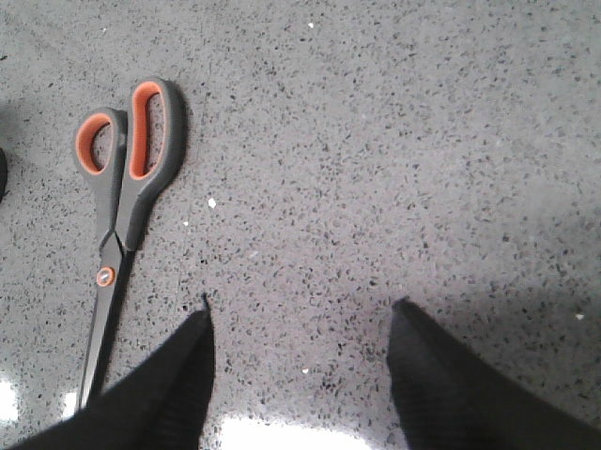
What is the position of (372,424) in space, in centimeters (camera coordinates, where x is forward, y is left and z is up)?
(18.0, -2.7, -8.2)

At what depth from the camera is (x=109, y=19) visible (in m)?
0.328

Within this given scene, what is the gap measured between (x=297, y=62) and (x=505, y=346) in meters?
0.172

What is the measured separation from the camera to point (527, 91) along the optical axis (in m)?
0.196

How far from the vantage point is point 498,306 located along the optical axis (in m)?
0.175

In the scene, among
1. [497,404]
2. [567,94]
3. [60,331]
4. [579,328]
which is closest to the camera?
[497,404]

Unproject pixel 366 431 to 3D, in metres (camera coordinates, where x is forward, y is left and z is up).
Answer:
(0.181, -0.024, -0.084)

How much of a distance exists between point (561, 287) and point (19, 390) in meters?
0.276

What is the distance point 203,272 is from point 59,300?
0.318 feet

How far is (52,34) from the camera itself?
351 millimetres

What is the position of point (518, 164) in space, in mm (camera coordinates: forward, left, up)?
(188, -87, 21)

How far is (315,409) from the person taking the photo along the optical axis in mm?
190

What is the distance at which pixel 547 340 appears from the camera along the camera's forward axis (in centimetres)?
16.6

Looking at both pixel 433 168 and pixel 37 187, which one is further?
pixel 37 187

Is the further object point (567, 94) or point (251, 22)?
point (251, 22)

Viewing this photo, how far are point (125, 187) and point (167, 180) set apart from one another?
2.4cm

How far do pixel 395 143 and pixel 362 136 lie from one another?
0.056ft

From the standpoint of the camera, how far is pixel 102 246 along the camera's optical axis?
25.4 cm

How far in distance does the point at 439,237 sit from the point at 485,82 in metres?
0.073

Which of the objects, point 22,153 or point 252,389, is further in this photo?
point 22,153

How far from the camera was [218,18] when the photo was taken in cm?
28.5

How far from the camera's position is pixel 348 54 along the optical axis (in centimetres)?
23.8

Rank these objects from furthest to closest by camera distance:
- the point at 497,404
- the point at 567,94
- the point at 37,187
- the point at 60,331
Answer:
the point at 37,187
the point at 60,331
the point at 567,94
the point at 497,404
